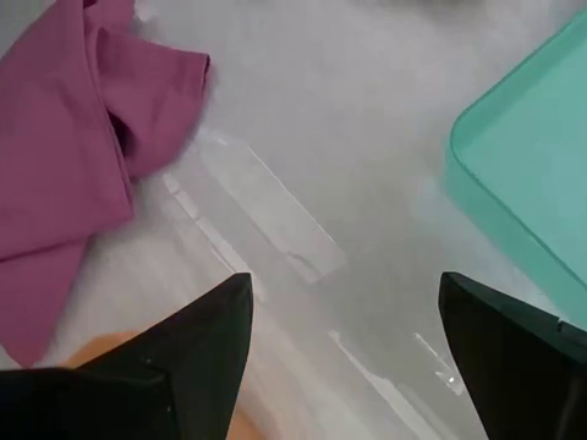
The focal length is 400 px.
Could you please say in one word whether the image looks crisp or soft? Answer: Soft
Camera-wise, point <535, 25> or point <472, 289>, which is closer? Answer: point <472, 289>
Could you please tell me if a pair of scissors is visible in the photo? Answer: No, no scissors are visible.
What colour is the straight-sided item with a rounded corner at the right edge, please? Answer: Mint green or turquoise
